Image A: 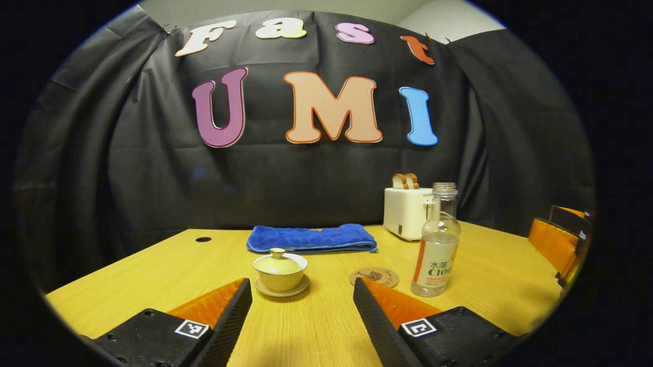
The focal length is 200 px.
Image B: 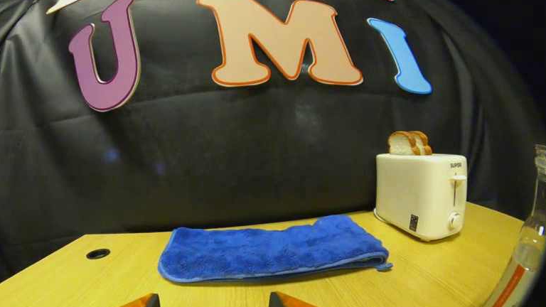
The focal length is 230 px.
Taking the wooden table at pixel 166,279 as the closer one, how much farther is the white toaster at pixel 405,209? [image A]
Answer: 26 centimeters
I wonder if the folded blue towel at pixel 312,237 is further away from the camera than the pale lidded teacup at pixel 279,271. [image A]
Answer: Yes
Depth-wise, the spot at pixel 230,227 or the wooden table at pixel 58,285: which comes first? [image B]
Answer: The wooden table at pixel 58,285
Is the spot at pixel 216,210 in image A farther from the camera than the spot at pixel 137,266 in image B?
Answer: Yes
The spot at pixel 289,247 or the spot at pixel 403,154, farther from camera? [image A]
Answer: The spot at pixel 403,154
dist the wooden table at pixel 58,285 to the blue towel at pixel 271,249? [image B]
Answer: 33 centimeters
